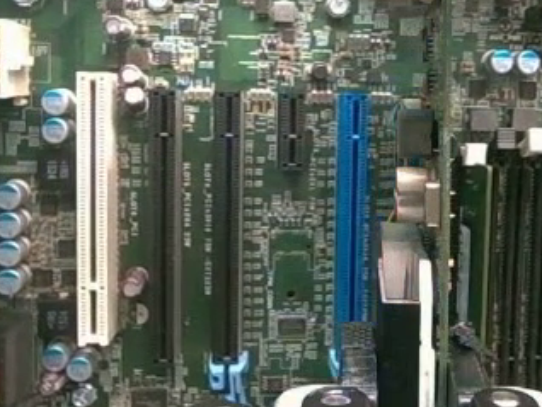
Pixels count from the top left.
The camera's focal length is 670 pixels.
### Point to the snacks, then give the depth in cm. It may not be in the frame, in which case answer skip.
skip

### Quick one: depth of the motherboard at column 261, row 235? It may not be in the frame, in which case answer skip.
23 cm

